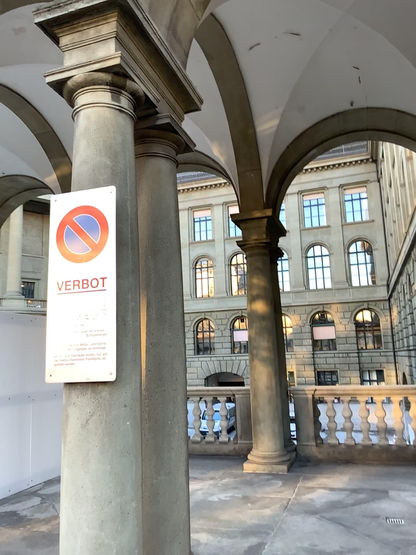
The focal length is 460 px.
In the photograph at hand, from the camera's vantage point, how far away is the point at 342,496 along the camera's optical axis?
455cm

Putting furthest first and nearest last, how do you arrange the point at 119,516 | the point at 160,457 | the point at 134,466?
1. the point at 160,457
2. the point at 134,466
3. the point at 119,516

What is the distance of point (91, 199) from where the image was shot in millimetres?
2502

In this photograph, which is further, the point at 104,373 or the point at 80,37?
the point at 80,37

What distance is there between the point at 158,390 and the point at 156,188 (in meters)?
1.35

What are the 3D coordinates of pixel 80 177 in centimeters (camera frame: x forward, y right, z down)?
(258, -71, -53)

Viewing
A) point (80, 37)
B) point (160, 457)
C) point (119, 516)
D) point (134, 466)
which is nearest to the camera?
point (119, 516)

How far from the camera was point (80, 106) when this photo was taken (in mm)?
2678

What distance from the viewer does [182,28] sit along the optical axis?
3.57 meters

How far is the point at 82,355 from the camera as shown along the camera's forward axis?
2.32 meters

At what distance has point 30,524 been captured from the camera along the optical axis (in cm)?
417

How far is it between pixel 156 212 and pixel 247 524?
2.88 meters

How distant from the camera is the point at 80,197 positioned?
2510 millimetres

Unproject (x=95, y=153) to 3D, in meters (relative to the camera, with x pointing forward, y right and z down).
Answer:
(2.60, -0.63, -0.66)

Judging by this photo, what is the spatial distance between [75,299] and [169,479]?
1346mm

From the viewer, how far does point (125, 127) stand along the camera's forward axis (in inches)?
104

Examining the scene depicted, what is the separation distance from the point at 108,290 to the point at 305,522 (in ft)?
9.86

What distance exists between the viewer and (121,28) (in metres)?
2.68

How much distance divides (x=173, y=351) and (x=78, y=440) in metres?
0.91

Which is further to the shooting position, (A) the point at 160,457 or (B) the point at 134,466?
(A) the point at 160,457

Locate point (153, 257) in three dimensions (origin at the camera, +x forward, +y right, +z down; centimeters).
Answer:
(310, -36, -9)

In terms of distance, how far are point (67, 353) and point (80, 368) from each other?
0.10 meters
